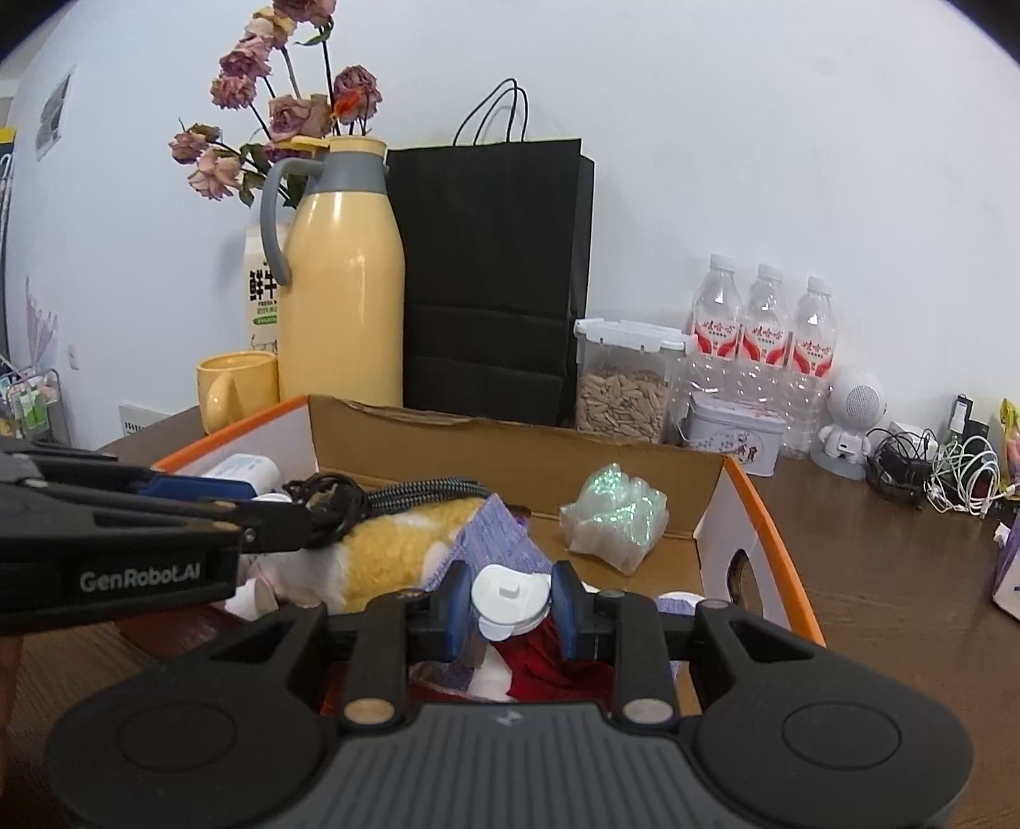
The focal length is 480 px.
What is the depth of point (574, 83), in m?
0.471
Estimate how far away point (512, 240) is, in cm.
47.6
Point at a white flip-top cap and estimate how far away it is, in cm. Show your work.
Position in the image: (511, 602)
Edges: (510, 569), (510, 636)
Apparent size = 636 - 569 = 67 px
True size ~ 2.0 cm
Depth = focal length * true size / apparent size = 480 * 2.0 / 67 = 14.3 cm
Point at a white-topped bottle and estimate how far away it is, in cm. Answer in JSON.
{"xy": [766, 317], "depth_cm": 48.7}
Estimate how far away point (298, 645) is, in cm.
7.2
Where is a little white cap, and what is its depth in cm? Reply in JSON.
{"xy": [720, 263], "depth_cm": 48.8}
